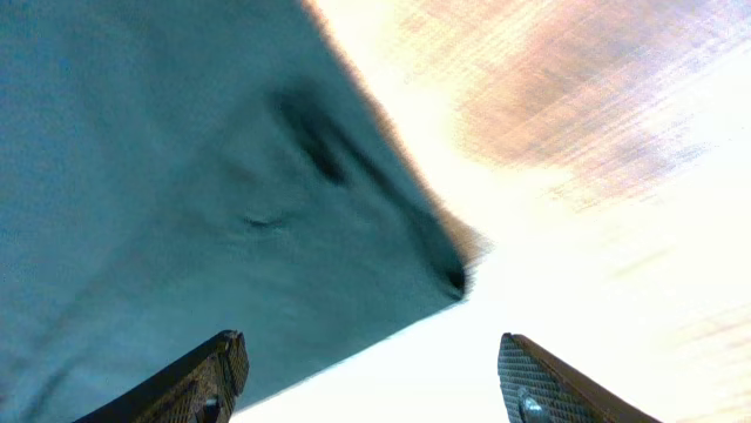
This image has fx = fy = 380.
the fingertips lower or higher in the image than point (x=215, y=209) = lower
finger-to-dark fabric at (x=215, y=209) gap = 4.9 in
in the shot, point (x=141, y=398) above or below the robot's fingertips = below
